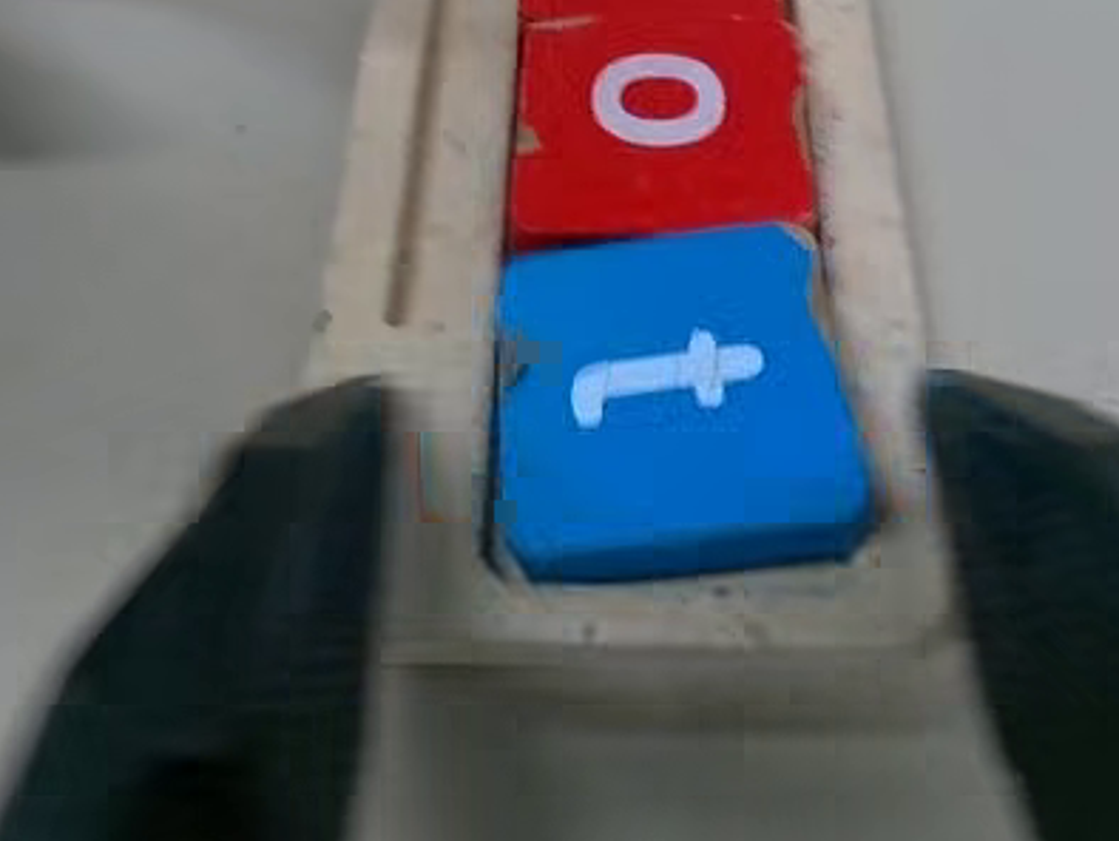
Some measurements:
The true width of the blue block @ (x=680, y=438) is 1.2 in.
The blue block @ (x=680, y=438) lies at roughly 3.7 in from the camera.
